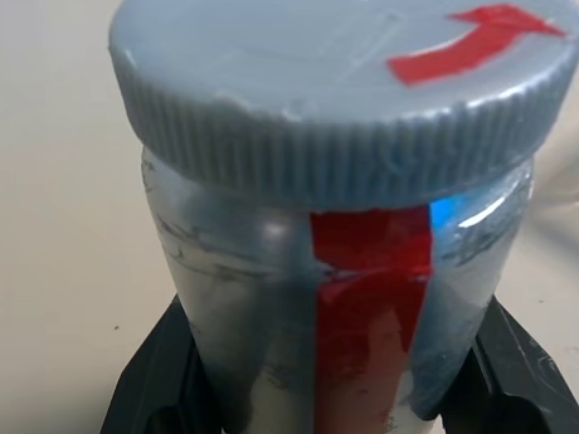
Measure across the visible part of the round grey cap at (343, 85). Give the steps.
Real size ≈ 4.6 cm
Opposite edges: (120, 85), (568, 85)
Size in pixels = 568 - 120 = 448 px
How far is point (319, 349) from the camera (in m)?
0.064
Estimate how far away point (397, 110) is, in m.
0.044
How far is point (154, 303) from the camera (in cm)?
17.4
